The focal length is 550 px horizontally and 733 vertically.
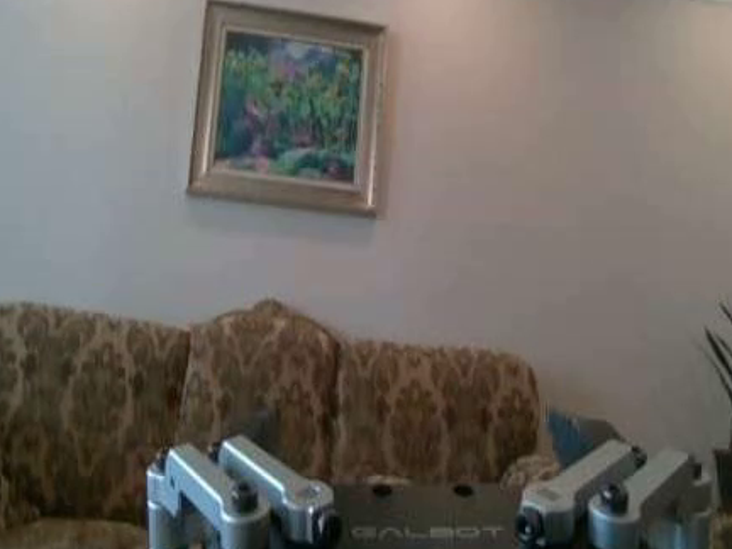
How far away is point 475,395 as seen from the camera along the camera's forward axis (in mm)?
1991

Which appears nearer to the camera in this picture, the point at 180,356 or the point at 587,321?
the point at 180,356

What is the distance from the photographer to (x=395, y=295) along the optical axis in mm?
2319

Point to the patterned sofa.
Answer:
(260,419)

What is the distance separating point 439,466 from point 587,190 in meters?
1.187

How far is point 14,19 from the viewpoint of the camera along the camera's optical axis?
2.331m

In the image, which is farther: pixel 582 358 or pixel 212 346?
pixel 582 358

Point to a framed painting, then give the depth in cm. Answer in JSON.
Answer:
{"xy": [285, 107], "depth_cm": 236.4}

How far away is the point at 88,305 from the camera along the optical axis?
7.274 feet

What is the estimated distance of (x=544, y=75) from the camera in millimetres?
2475

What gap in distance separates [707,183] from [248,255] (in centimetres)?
208.3

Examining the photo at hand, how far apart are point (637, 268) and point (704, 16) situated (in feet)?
3.391

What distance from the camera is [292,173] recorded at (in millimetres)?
2350

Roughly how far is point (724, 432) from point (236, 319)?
82.29 inches

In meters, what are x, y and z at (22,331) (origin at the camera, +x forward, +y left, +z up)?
(1.924, 1.185, -0.145)

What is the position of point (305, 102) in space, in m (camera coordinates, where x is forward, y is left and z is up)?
(2.370, 0.264, 0.560)

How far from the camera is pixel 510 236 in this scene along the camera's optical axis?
237.9 centimetres

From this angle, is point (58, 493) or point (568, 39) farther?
point (568, 39)

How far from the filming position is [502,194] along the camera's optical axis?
7.867ft
